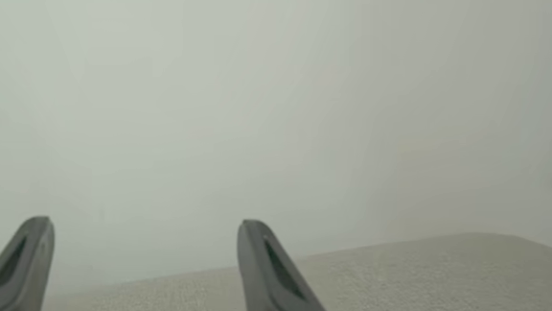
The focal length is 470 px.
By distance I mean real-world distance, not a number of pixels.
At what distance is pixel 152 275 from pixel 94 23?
387 mm

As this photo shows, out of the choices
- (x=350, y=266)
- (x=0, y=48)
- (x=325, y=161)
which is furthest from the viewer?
(x=325, y=161)

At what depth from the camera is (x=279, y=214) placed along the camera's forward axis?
2.414ft

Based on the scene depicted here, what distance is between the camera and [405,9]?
2.294ft

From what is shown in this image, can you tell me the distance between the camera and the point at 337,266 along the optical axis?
0.465 meters

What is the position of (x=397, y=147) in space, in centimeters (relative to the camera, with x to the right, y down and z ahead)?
(16.9, -1.1, 75.5)

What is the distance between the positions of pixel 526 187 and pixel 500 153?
3.03 inches

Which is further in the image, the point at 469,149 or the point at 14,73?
the point at 469,149

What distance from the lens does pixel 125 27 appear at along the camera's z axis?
0.605 meters

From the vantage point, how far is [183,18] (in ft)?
2.045

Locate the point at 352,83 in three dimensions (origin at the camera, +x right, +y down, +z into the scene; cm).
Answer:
(10.0, -10.0, 70.9)

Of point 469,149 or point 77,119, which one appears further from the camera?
point 469,149

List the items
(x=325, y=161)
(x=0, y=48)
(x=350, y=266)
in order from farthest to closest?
(x=325, y=161) → (x=0, y=48) → (x=350, y=266)

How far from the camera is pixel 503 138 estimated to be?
2.604ft

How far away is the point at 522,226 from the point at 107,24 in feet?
2.320

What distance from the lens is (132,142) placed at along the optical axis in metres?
0.648

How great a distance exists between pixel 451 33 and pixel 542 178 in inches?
11.03

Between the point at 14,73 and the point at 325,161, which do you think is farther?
the point at 325,161

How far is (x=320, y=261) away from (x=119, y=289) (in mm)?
198

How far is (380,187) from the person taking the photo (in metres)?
0.767

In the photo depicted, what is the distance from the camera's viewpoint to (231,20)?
2.101 feet

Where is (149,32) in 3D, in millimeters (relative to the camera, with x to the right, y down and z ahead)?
(-169, -167, 615)

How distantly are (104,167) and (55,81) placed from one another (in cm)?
14.2
